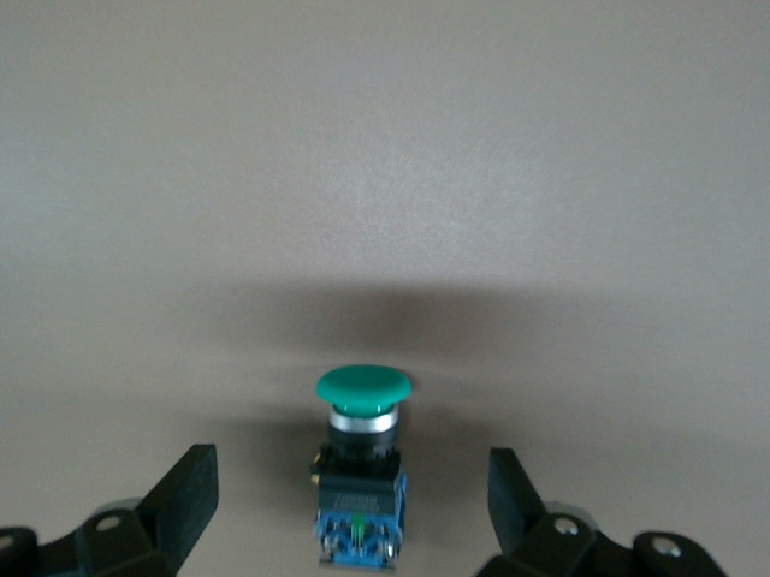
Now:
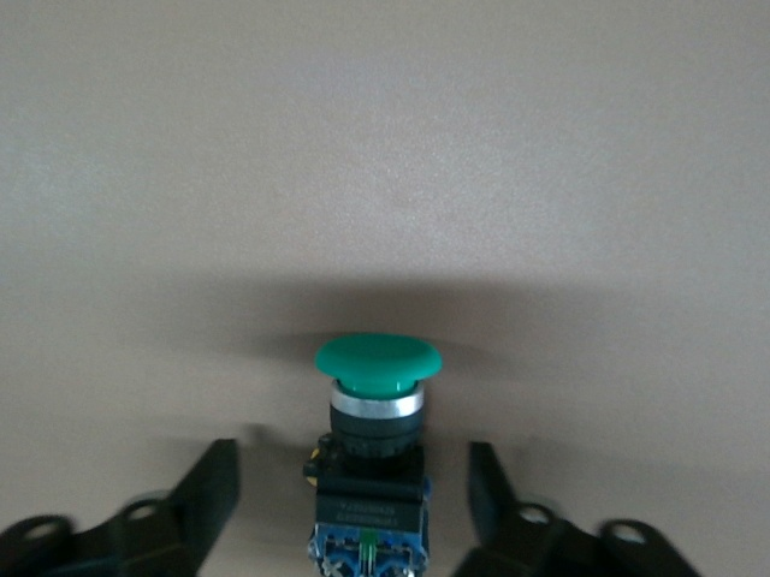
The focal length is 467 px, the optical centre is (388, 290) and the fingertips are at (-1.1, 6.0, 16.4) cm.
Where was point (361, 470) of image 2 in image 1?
[351, 470]
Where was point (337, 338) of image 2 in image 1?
[332, 369]
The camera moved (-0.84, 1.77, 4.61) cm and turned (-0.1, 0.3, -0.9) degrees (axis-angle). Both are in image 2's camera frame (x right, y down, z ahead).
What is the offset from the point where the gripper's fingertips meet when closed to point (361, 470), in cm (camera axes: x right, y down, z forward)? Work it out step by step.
Same point in image 1: (351, 470)
Lens distortion: small
With the camera's turn undone = (351, 470) rotated by (0.1, -0.3, 0.9) degrees = (346, 469)
Parallax in x = 346 - 361 = -15 px
Pixels from centre = 346 - 388 = -42 px
Depth = (focal length · move right - pixels from centre · move ahead) / parallax = (467 · (-0.84) - (-42) · 4.61) / (-15) = (-392.28 - (-193.62)) / (-15) = -198.66 / (-15) = 13.2 cm
Right of the camera = (x - centre x) · depth / focal length = (361 - 388) · 13.2 / 467 = -0.8 cm
Down from the camera = (y - centre y) · depth / focal length = (470 - 290) · 13.2 / 467 = 5.1 cm
Offset = (right, down, depth) - fingertips = (-0.8, 5.1, 13.2) - (-1.1, 6.0, 16.4) = (0.3, -0.9, -3.2) cm
Between the fingers? maybe
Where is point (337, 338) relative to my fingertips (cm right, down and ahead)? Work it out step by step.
Same point in image 1: (332, 369)
Lens distortion: small
With the camera's turn undone = (332, 369) rotated by (0.1, -0.3, 0.9) degrees = (328, 367)
Parallax in y = 367 - 338 = 29 px
Pixels from centre = 367 - 290 = 77 px
Depth = (focal length · move down - pixels from centre · move ahead) / parallax = (467 · 1.77 - 77 · 4.61) / 29 = (826.59 - 354.97) / 29 = 471.62 / 29 = 16.3 cm
Right of the camera = (x - centre x) · depth / focal length = (337 - 388) · 16.3 / 467 = -1.8 cm
Down from the camera = (y - centre y) · depth / focal length = (338 - 290) · 16.3 / 467 = 1.7 cm
Offset = (right, down, depth) - fingertips = (-1.8, 1.7, 16.3) - (-1.1, 6.0, 16.4) = (-0.7, -4.3, -0.1) cm
Between the fingers? no
